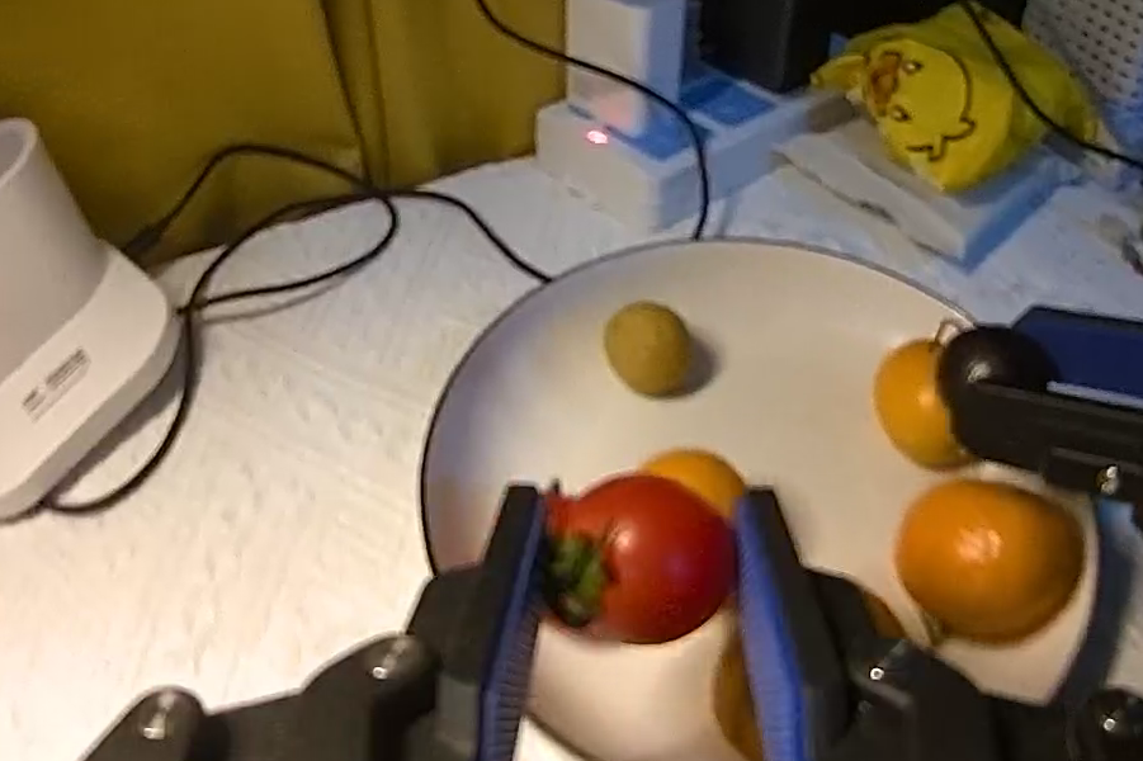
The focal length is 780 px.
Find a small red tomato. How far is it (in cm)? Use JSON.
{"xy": [643, 562], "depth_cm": 10.4}
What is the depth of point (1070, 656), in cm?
14.8
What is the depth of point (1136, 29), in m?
0.34
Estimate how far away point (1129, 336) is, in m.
0.15
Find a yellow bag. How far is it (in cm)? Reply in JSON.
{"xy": [933, 86], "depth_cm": 29.4}
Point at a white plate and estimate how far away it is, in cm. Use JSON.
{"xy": [792, 327], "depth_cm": 24.9}
